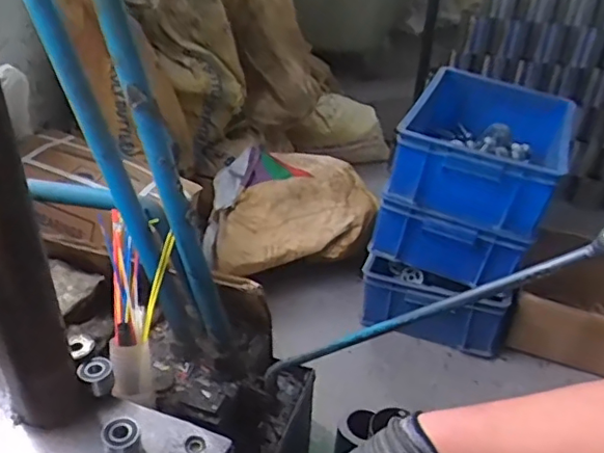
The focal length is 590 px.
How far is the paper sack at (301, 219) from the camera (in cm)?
146.8
